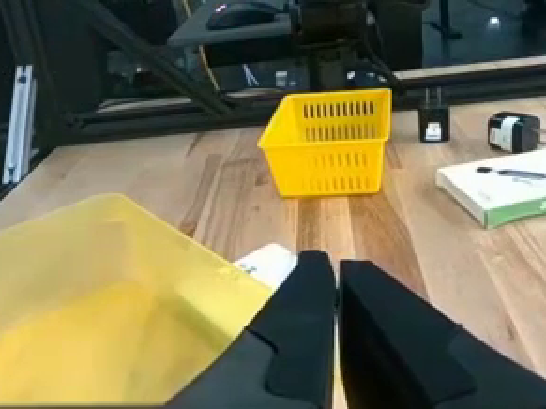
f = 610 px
Question: Is pixel (406, 87) nearer to the point the photo was taken from than pixel (244, 197)?
Answer: No

Question: Could you estimate how much farther pixel (449, 124) is from the camera than pixel (301, 381) in centimeters? Tell me briefly.
Answer: About 57.4 cm.

Question: What's the z-distance of pixel (62, 36) from the camera in centimeters? Tell me briefly.
Answer: Approximately 76.9 cm.

Question: For this image, determine the depth of pixel (379, 306). [centimeters] Tell me briefly.
Answer: About 8.2 cm from the camera.

